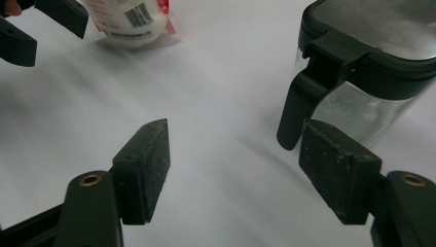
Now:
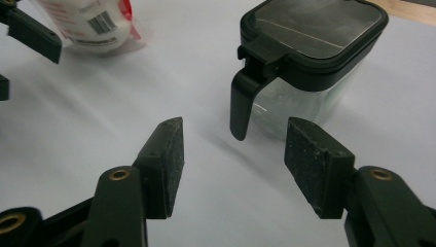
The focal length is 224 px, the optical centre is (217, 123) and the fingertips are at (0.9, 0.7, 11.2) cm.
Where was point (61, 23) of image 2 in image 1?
[97, 14]
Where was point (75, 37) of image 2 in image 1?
[110, 30]
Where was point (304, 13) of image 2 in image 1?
[386, 7]
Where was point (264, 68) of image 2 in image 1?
[340, 69]
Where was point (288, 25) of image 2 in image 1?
[366, 20]
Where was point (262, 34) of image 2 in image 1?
[333, 30]
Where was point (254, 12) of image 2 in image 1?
[320, 4]
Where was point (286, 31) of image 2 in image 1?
[364, 27]
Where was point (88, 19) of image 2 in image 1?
[126, 10]
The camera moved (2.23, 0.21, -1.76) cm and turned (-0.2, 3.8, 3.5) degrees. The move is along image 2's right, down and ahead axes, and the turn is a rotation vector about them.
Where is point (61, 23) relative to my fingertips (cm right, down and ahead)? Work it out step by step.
Same point in image 1: (97, 14)
Lens distortion: small
With the camera's turn undone = (97, 14) rotated by (0.2, -3.8, -3.5) degrees = (70, 17)
Shift in x = 70 − 61 = 9 px, too small to triangulate
Estimated depth ≈ 23.4 cm
Right of the camera ≈ -16.5 cm
Down from the camera ≈ -10.6 cm
From the fingertips = (right, down, depth) − fingertips = (-16.5, -10.6, 23.4) − (0.9, 0.7, 11.2) = (-17.4, -11.3, 12.2) cm
Between the fingers? no
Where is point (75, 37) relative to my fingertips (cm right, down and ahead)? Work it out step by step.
Same point in image 1: (110, 30)
Lens distortion: small, but the point shifts too little to triangulate reliably
Estimated depth ≈ 24.7 cm
Right of the camera = (x − centre x) × depth / focal length = (75 − 217) × 24.7 / 224 = -15.7 cm
Down from the camera = (y − centre y) × depth / focal length = (37 − 123) × 24.7 / 224 = -9.5 cm
From the fingertips = (right, down, depth) − fingertips = (-15.7, -9.5, 24.7) − (0.9, 0.7, 11.2) = (-16.6, -10.2, 13.5) cm
Between the fingers? no
